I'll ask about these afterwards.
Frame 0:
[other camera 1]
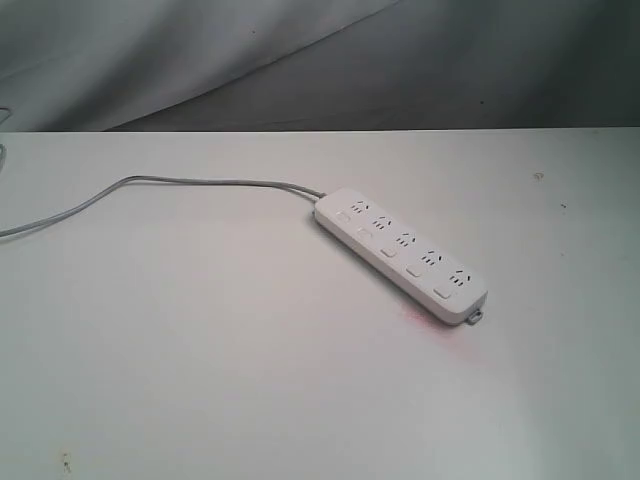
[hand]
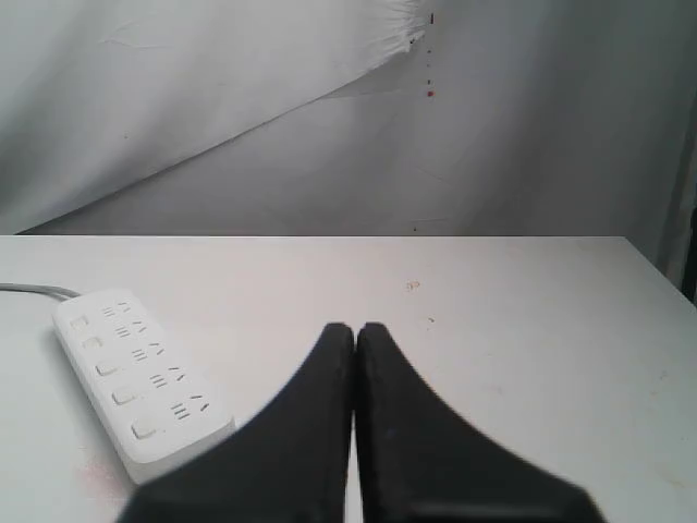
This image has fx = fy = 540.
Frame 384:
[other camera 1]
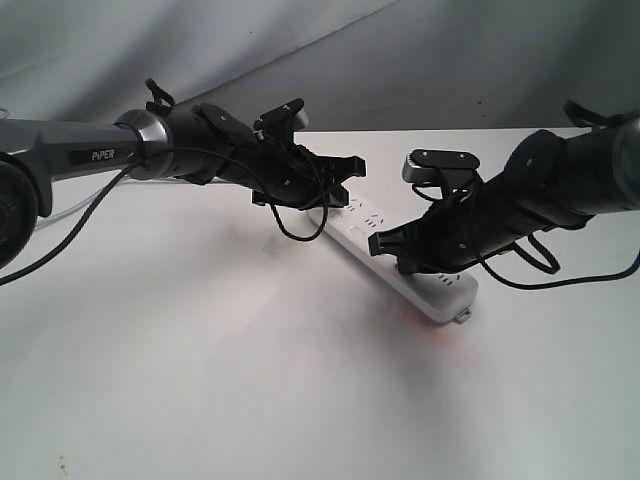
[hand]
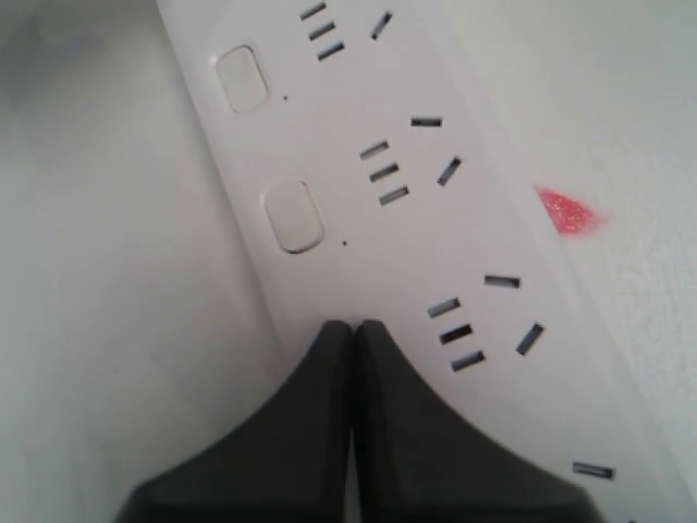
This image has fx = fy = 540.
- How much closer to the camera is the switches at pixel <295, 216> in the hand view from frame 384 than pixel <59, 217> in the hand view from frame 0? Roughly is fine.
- 92 centimetres
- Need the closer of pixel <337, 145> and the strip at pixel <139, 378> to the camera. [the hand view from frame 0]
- the strip at pixel <139, 378>
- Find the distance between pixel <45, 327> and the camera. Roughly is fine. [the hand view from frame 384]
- 17 centimetres
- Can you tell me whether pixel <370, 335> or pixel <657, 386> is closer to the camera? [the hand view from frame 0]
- pixel <370, 335>
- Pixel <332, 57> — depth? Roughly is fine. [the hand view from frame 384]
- 13 centimetres
